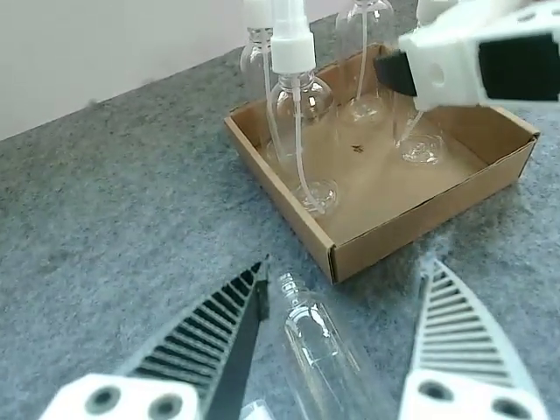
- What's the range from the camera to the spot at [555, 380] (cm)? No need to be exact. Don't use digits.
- nineteen centimetres
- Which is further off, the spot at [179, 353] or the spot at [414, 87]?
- the spot at [414, 87]
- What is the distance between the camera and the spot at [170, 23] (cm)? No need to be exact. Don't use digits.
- forty-one centimetres
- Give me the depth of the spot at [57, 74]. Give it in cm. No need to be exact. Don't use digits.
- forty centimetres
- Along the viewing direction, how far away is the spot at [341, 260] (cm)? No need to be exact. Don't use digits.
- twenty-two centimetres
